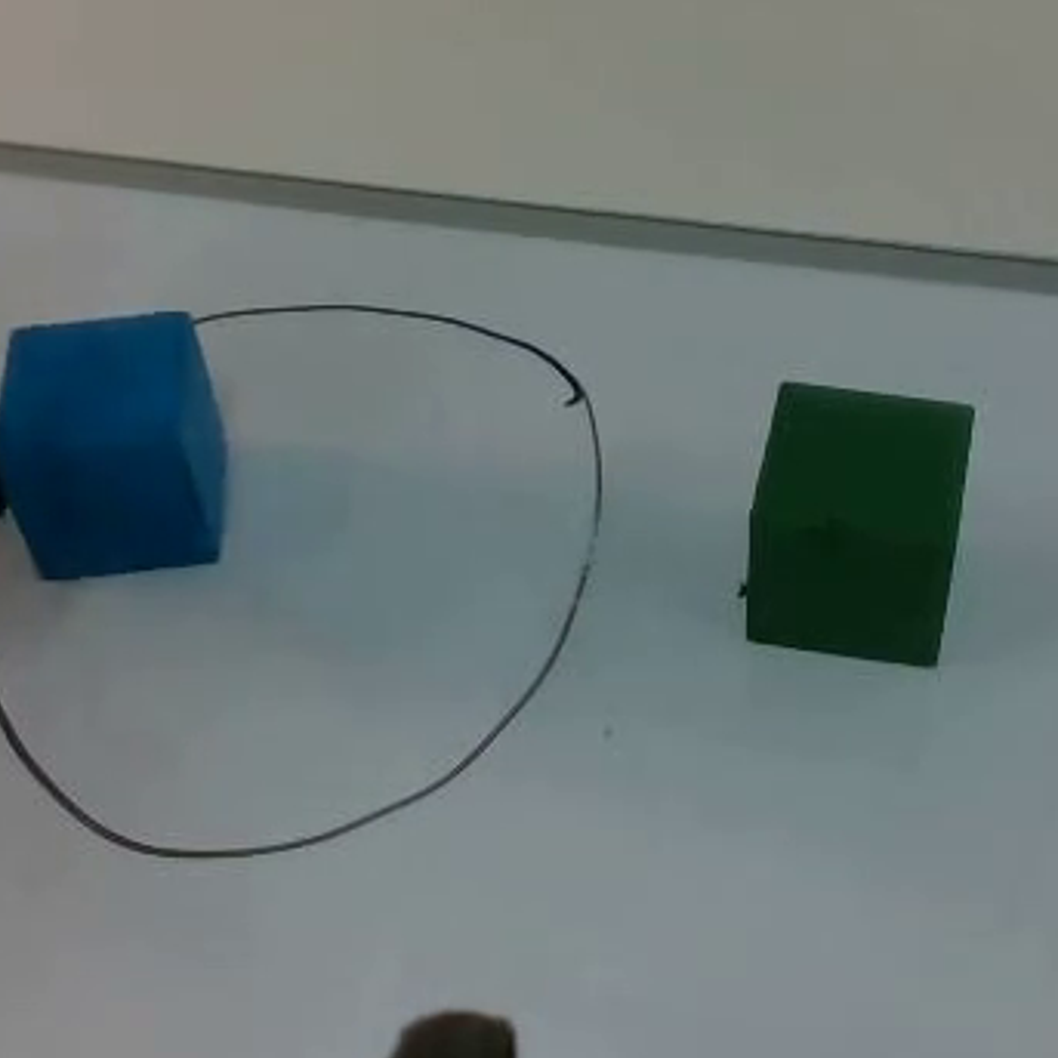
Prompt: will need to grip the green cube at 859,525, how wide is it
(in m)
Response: Close to 0.049 meters.

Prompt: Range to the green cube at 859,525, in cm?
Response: I'd estimate 44.5 centimeters.

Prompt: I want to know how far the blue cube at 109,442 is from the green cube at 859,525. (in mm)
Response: Somewhere around 189 millimeters.

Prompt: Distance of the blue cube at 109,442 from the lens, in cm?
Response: The camera is 47.6 centimeters from the blue cube at 109,442.

